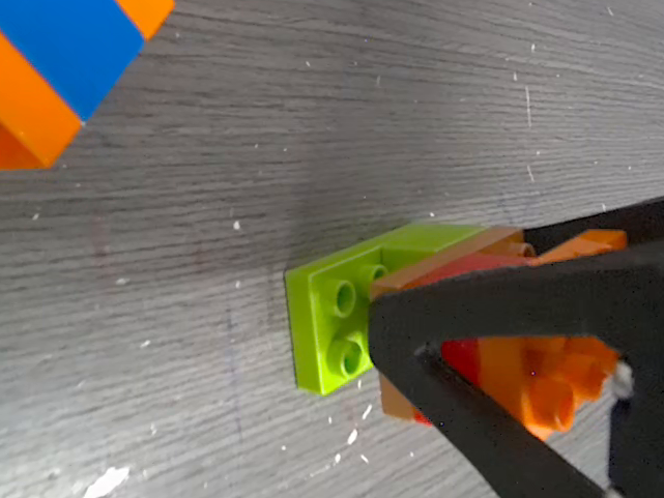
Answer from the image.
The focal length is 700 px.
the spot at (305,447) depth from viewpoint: 8.1 inches.
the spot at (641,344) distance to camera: 4.5 inches.
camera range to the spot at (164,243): 6.4 inches.
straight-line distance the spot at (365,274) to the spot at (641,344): 3.7 inches.
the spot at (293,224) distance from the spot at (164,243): 1.8 inches.
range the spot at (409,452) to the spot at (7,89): 7.3 inches.
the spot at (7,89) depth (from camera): 3.9 inches.
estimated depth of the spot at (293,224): 7.8 inches.
